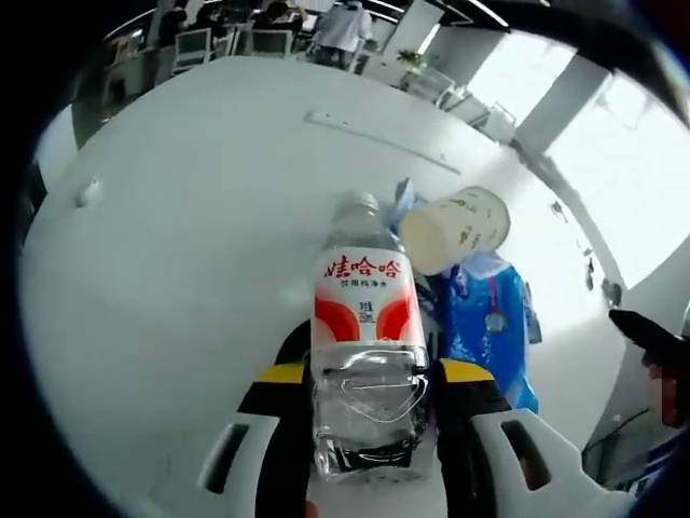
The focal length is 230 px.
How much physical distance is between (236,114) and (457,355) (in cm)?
40.0

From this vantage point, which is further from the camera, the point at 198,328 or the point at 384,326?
the point at 198,328

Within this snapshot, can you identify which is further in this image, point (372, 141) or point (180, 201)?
point (372, 141)

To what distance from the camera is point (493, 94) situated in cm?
248.1

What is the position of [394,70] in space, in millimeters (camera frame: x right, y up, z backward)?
(354, 2491, -2118)

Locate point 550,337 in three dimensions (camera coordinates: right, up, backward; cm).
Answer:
(27.7, -10.7, -24.9)

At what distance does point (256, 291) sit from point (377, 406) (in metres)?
0.109

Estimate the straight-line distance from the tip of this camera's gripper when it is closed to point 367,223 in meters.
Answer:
0.079

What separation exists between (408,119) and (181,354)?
1.949ft

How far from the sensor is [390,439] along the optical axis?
2.88 inches

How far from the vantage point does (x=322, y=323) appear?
9.5 centimetres

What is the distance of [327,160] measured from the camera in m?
0.250

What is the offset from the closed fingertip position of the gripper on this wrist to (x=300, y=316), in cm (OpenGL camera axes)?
(-4.2, 1.6, -2.2)

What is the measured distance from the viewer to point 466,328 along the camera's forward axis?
0.532ft

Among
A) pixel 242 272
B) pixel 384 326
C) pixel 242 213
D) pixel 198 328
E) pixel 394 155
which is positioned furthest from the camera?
pixel 394 155

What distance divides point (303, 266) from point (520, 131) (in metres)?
3.173

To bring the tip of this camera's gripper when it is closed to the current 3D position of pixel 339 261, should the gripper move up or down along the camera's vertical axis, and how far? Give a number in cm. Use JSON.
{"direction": "up", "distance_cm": 5.2}

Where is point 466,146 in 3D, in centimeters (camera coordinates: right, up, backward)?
(28.9, 34.6, -55.2)

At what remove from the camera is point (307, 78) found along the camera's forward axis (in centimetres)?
44.3

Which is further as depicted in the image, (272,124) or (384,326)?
(272,124)

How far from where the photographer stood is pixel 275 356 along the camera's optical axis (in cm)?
12.6

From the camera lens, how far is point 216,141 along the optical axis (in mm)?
201

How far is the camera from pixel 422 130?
460mm

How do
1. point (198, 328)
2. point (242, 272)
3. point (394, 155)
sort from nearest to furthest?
point (198, 328) < point (242, 272) < point (394, 155)

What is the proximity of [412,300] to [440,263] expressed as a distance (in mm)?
62

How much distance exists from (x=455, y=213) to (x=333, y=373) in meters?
0.138

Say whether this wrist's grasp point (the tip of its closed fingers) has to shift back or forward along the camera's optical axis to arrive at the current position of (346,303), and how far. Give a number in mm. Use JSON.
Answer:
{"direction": "back", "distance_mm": 28}
